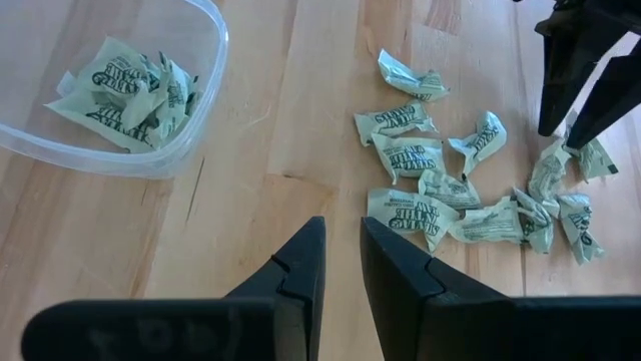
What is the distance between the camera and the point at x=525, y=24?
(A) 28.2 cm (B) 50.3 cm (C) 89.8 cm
A

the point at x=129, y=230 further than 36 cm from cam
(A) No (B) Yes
A

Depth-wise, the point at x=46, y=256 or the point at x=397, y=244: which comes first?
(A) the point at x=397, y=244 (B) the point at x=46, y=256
A

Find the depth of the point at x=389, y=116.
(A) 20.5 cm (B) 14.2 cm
A

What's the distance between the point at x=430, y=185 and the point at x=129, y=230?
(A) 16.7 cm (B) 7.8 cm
A

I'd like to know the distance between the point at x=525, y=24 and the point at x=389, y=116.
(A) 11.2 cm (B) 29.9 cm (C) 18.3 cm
C

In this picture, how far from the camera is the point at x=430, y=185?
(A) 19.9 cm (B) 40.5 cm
A

